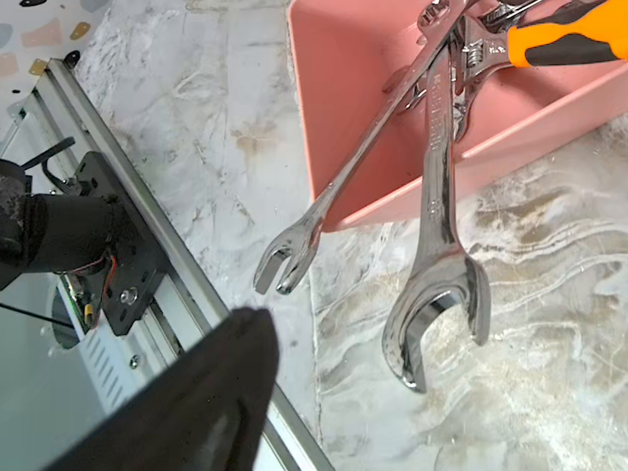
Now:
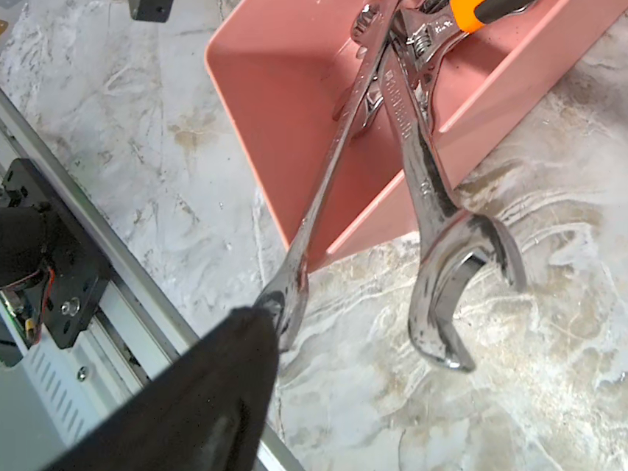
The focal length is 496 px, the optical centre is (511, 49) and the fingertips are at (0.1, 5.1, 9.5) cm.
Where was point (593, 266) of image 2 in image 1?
out of view
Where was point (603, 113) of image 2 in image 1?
out of view
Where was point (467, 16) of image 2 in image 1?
[518, 53]
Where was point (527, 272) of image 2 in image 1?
[570, 301]
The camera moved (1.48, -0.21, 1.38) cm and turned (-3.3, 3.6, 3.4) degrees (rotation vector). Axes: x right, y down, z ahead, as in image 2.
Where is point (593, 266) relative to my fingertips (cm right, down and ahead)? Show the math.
Match in image 1: out of view, so can't triangulate
Depth by eye ≈ 26.6 cm
Right of the camera ≈ 4.4 cm
Down from the camera ≈ 10.9 cm
Offset = (right, down, depth) - fingertips = (4.4, 10.9, 26.6) - (0.1, 5.1, 9.5) = (4.3, 5.8, 17.1) cm
Between the fingers? no
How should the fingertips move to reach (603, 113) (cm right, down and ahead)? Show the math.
Match in image 1: out of view, so can't triangulate
Depth by eye ≈ 28.3 cm
Right of the camera ≈ 5.2 cm
Down from the camera ≈ 3.4 cm
Offset = (right, down, depth) - fingertips = (5.2, 3.4, 28.3) - (0.1, 5.1, 9.5) = (5.1, -1.7, 18.8) cm
Between the fingers? no
